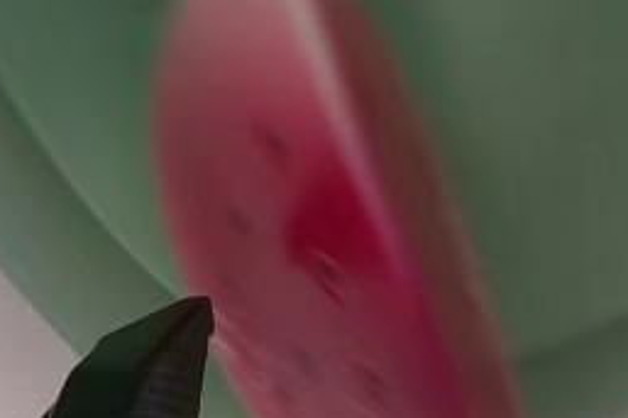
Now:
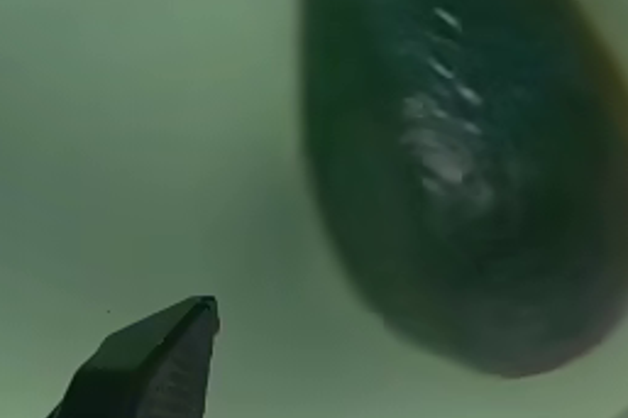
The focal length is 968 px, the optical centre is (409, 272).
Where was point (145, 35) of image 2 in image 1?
out of view
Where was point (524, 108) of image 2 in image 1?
out of view
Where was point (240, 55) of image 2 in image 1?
out of view
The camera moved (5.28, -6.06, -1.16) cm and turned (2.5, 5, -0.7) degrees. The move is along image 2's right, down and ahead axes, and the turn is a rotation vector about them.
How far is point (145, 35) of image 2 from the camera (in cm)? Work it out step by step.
Match in image 1: out of view, so can't triangulate
Depth ≈ 17.3 cm
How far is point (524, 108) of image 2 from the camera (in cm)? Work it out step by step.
Match in image 1: out of view, so can't triangulate
Depth ≈ 15.4 cm
